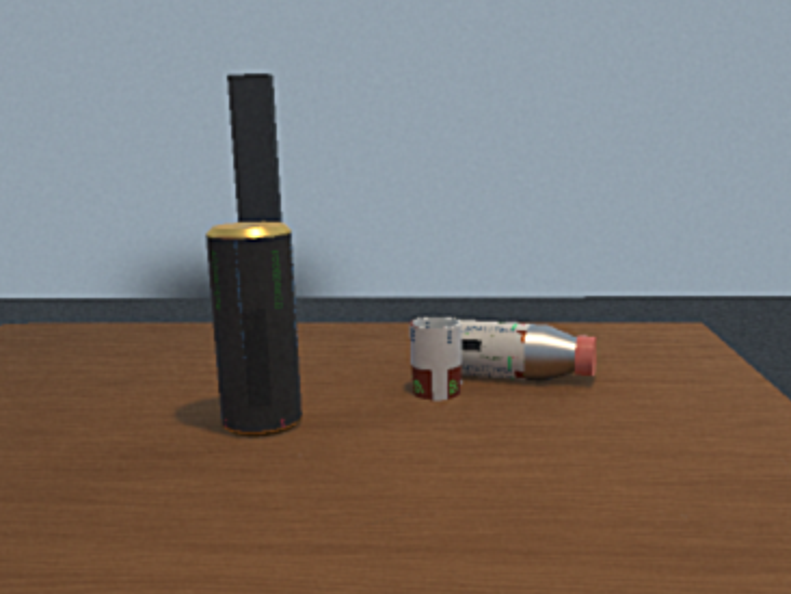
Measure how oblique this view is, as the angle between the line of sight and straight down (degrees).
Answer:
79°.
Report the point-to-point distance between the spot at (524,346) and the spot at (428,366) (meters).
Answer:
0.078 meters.
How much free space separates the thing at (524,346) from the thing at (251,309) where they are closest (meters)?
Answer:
0.122 meters.
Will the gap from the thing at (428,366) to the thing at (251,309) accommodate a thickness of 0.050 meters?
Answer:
Yes.
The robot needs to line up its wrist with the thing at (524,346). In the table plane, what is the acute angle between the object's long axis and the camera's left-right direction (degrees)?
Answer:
21°.
